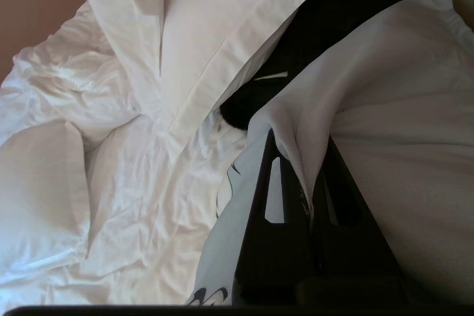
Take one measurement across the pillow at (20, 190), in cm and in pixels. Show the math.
Actual size ≈ 40.2 cm
Opposite edges: (14, 134), (30, 272)
Apparent size = sqrt((30 - 14)^2 + (272 - 134)^2) = 139 px
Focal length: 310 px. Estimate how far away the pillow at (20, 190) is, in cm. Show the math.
Depth = focal length * actual size / apparent size = 310 * 40.2 / 139 = 89.7 cm
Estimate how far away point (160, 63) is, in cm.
62.5
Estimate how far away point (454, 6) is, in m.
0.448
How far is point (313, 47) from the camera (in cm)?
55.7
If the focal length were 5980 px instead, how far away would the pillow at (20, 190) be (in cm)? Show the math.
Depth = focal length * actual size / apparent size = 5980 * 40.2 / 139 = 1729.5 cm
